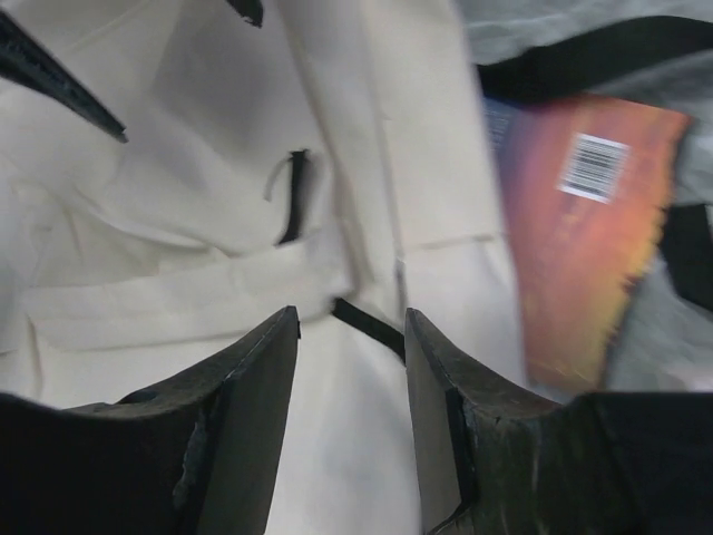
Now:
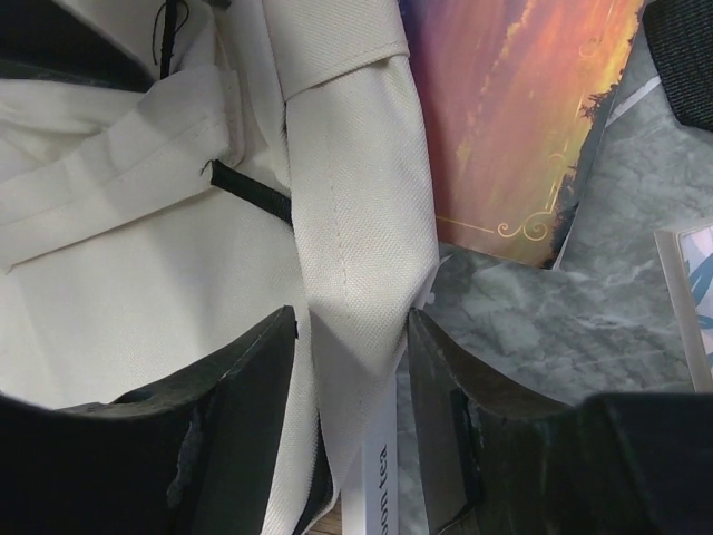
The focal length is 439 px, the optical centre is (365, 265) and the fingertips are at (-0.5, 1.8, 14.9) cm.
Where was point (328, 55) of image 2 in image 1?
[439, 227]
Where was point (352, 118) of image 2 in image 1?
[459, 278]
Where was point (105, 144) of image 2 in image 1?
[229, 270]
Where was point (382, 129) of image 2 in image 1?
[485, 290]
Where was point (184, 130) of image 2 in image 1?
[305, 270]
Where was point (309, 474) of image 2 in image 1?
out of view
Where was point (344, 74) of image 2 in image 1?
[454, 243]
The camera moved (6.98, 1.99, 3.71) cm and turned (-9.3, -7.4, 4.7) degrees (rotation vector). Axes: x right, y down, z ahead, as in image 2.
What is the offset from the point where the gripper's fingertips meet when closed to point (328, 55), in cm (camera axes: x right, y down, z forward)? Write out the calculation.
Same point in image 1: (439, 227)
Lens distortion: small
Corrected for the turn = (439, 227) rotated by (9.3, 7.4, -4.7) degrees = (495, 142)
Parallax in x = 495 - 328 = 167 px
Pixels from centre = 495 - 365 = 130 px
Depth = (focal length * move right - pixels from centre * move ahead) / parallax = (439 * 6.98 - 130 * 3.71) / 167 = (3064.22 - 482.3) / 167 = 2581.92 / 167 = 15.5 cm
Right of the camera = (x - centre x) * depth / focal length = (328 - 365) * 15.5 / 439 = -1.3 cm
Down from the camera = (y - centre y) * depth / focal length = (55 - 265) * 15.5 / 439 = -7.4 cm
From the fingertips = (right, down, depth) - fingertips = (-1.3, -7.4, 15.5) - (-0.5, 1.8, 14.9) = (-0.8, -9.2, 0.6) cm
If I closed now, would that point be between the fingertips? no
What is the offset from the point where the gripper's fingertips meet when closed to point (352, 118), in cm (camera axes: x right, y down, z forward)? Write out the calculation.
Same point in image 1: (459, 278)
Lens distortion: small
Corrected for the turn = (459, 278) rotated by (9.3, 7.4, -4.7) degrees = (519, 195)
Parallax in x = 519 - 352 = 167 px
Pixels from centre = 519 - 365 = 154 px
Depth = (focal length * move right - pixels from centre * move ahead) / parallax = (439 * 6.98 - 154 * 3.71) / 167 = (3064.22 - 571.34) / 167 = 2492.88 / 167 = 14.9 cm
Right of the camera = (x - centre x) * depth / focal length = (352 - 365) * 14.9 / 439 = -0.4 cm
Down from the camera = (y - centre y) * depth / focal length = (118 - 265) * 14.9 / 439 = -5.0 cm
From the fingertips = (right, down, depth) - fingertips = (-0.4, -5.0, 14.9) - (-0.5, 1.8, 14.9) = (0.1, -6.8, 0.0) cm
If I closed now, would that point be between the fingertips? no
